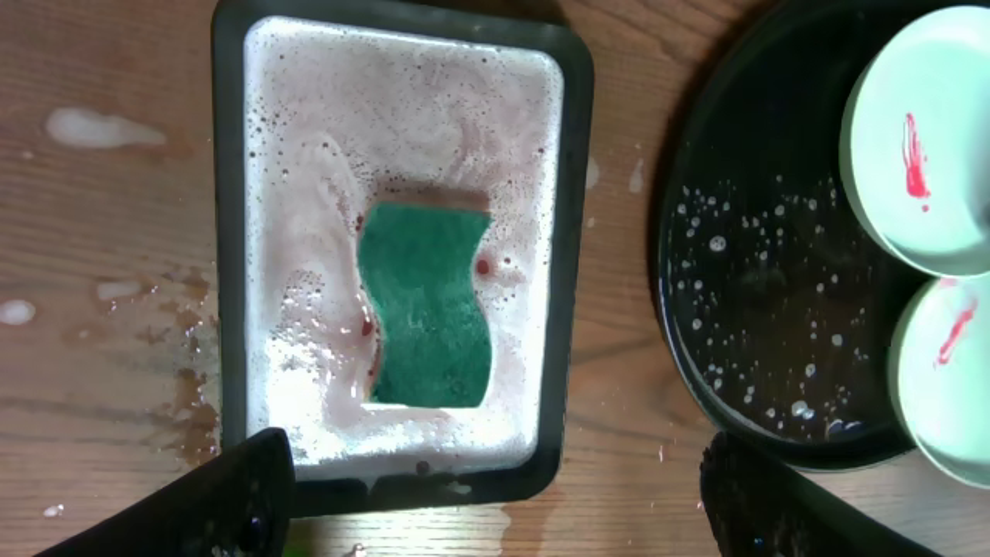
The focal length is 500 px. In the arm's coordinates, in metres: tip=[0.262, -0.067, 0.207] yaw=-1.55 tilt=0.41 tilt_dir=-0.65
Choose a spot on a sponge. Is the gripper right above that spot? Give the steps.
Sponge: at (429, 302)
Where the gripper would land: (408, 294)
Offset right in the image ≈ 0.011 m
Offset up in the image ≈ -0.005 m
Image right, in the arm's axes = (cos(yaw), sin(yaw)) = (cos(-1.55), sin(-1.55)) = (0.021, -1.000)
Image up, in the arm's axes = (-sin(yaw), cos(yaw)) = (1.000, 0.021)
Move = offset right · image right + offset up · image up = 0.011 · (0.021, -1.000) + (-0.005) · (1.000, 0.021) = (-0.005, -0.011) m
New position = tip + move = (0.262, -0.067) + (-0.005, -0.011) = (0.257, -0.078) m
Length of the move = √((-0.005)² + (-0.011)²) = 0.012 m
Lined up (within 0.02 m)? 0.012 < 0.02, so yes
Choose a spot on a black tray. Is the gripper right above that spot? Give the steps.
Black tray: at (758, 294)
Where the gripper would land: (408, 294)
Offset right in the image ≈ 0.249 m
Offset up in the image ≈ -0.011 m
Image right, in the arm's axes = (cos(yaw), sin(yaw)) = (cos(-1.55), sin(-1.55)) = (0.021, -1.000)
Image up, in the arm's axes = (-sin(yaw), cos(yaw)) = (1.000, 0.021)
Move = offset right · image right + offset up · image up = 0.249 · (0.021, -1.000) + (-0.011) · (1.000, 0.021) = (-0.006, -0.249) m
New position = tip + move = (0.262, -0.067) + (-0.006, -0.249) = (0.256, -0.316) m
Length of the move = √((-0.006)² + (-0.249)²) = 0.249 m
Lined up (within 0.02 m)? 0.249 ≥ 0.02, so no
